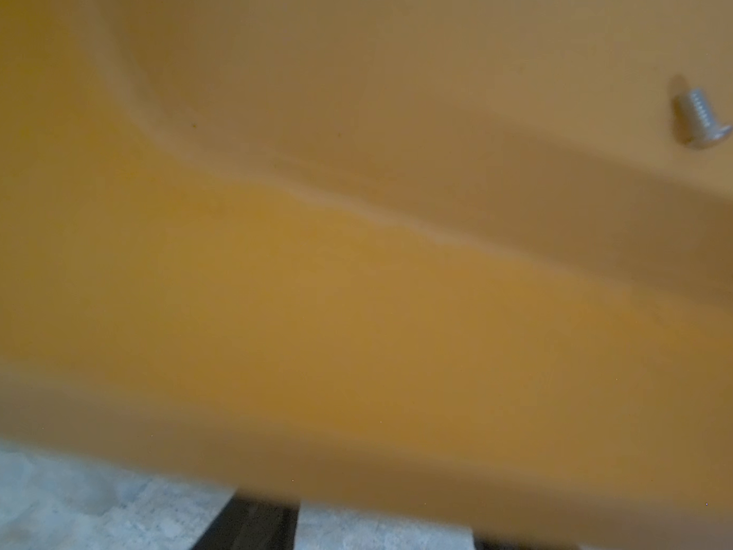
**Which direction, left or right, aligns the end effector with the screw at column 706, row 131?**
To center on the screw at column 706, row 131, the arm must translate right.

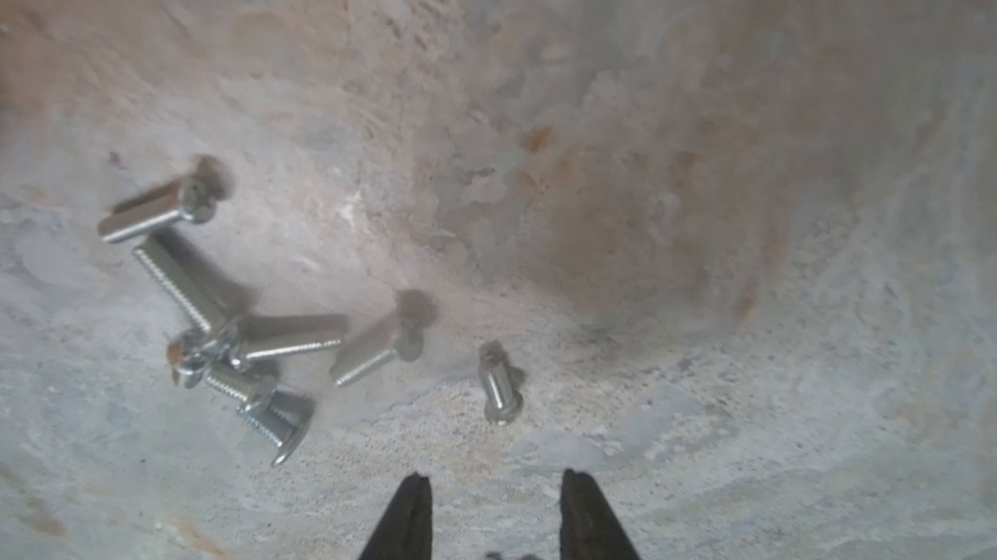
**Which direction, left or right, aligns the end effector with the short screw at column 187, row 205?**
To center on the short screw at column 187, row 205, the arm must translate left.

